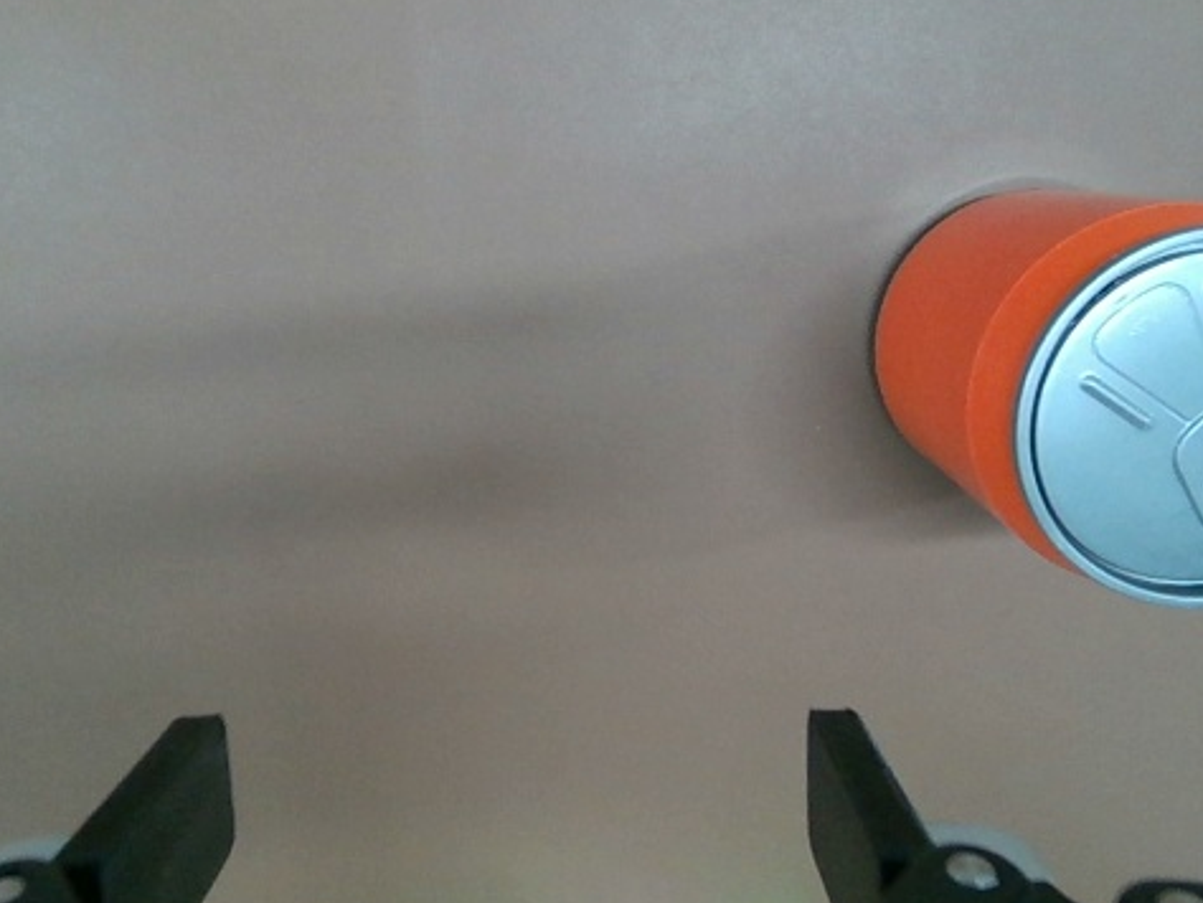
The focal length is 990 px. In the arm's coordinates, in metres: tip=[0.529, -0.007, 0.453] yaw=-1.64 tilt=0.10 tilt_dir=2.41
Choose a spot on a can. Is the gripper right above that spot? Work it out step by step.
Can: pixel (1138, 404)
Spot straight below the gripper: (604, 324)
Offset right in the picture ≈ 0.227 m
Offset up in the picture ≈ -0.004 m
Picture right, in the arm's axes = (cos(yaw), sin(yaw)) = (cos(-1.64), sin(-1.64)) = (-0.069, -0.998)
Picture up, in the arm's axes = (-sin(yaw), cos(yaw)) = (0.998, -0.069)
Move = offset right × picture right + offset up × picture up = 0.227 × (-0.069, -0.998) + (-0.004) × (0.998, -0.069) = (-0.020, -0.226) m
Goal = tip + move = (0.529, -0.007) + (-0.020, -0.226) = (0.509, -0.233) m
Distance to move = √((-0.020)² + (-0.226)²) = 0.227 m
Lined up (within 0.02 m)? 0.227 ≥ 0.02, so no
